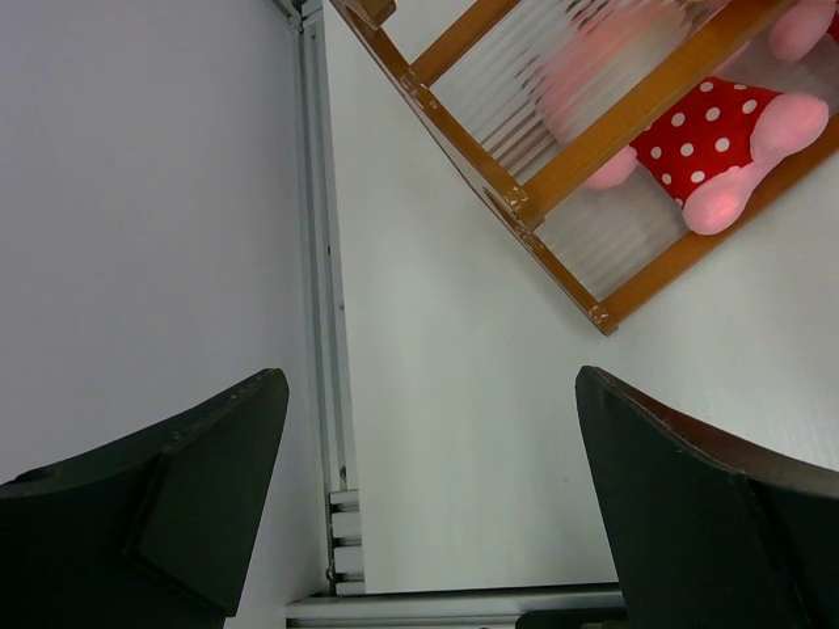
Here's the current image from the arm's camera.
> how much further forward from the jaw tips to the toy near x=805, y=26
approximately 257 mm
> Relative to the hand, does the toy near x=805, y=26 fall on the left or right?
right
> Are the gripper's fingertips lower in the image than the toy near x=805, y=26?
yes
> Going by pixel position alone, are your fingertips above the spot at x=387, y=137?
no
